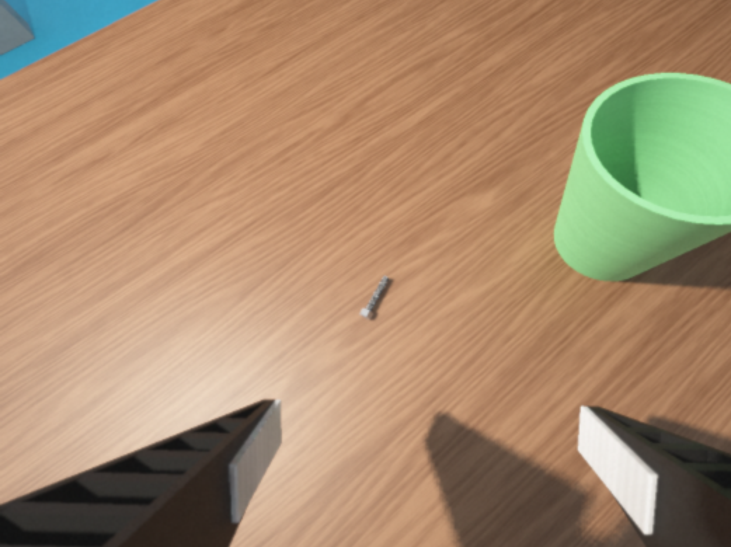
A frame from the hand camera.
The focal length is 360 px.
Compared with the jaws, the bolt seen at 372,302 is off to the left.
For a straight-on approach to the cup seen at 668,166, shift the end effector 123 millimeters to the right and 91 millimeters up.
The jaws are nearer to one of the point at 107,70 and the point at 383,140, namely the point at 383,140.
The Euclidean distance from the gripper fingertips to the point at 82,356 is 216 millimeters.
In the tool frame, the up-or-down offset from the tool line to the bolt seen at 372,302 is 20 millimeters up.
